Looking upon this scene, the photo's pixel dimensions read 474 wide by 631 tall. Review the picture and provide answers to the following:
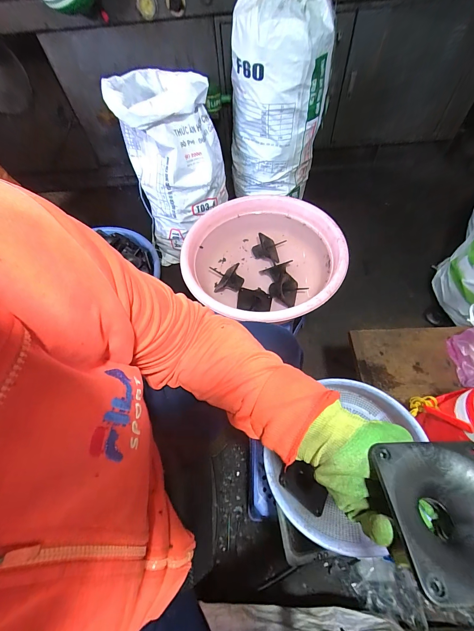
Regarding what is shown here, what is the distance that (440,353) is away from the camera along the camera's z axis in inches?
27.89

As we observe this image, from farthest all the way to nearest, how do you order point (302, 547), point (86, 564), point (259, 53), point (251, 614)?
point (259, 53)
point (251, 614)
point (302, 547)
point (86, 564)

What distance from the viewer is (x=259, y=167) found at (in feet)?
4.388

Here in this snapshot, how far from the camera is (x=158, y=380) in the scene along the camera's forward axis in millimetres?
351

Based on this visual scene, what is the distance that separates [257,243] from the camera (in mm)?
871

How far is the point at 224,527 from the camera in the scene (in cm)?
91.8

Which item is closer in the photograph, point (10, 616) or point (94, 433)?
point (10, 616)

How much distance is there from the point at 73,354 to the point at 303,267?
73.2 cm

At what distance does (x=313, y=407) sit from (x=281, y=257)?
2.141 ft

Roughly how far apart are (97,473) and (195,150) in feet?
4.128

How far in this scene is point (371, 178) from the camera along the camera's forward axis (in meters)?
1.782

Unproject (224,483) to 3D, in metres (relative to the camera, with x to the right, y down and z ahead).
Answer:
(-0.043, 0.586, 0.978)

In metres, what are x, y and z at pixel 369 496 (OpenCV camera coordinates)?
(0.112, 0.154, 0.238)

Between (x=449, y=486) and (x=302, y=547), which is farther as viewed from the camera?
(x=302, y=547)

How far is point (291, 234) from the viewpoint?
0.858 m

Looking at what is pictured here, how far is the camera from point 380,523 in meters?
0.206

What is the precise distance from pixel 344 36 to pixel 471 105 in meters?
0.849

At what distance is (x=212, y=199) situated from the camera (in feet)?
4.309

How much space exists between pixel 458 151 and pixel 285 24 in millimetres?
1207

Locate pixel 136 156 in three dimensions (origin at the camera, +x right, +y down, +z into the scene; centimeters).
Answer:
(-42.9, -67.8, 119.4)

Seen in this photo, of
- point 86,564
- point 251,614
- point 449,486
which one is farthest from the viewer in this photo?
point 251,614

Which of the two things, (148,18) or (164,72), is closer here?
(164,72)

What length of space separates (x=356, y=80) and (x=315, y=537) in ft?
7.092
